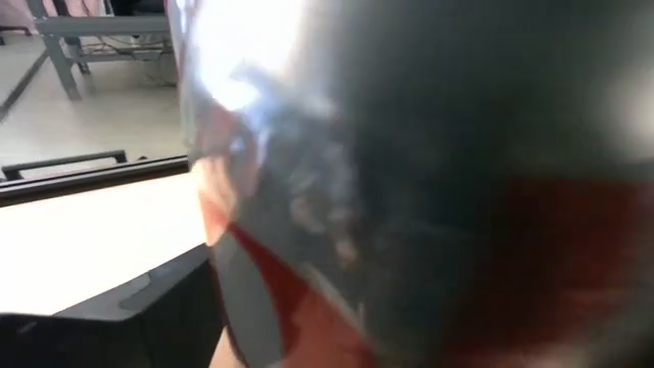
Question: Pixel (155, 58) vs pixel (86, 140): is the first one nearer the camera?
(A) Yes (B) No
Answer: (B)

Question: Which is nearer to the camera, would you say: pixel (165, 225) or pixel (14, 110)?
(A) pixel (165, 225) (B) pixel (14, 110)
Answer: (A)

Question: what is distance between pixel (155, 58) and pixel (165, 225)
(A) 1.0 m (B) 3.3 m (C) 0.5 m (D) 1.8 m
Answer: (B)

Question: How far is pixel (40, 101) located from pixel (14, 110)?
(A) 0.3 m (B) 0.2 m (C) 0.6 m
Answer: (B)

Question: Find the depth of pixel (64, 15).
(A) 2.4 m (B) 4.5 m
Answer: (A)

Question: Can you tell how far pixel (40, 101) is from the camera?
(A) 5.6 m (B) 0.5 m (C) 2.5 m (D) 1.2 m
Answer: (C)

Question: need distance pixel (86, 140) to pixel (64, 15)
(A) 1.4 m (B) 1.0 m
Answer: (B)

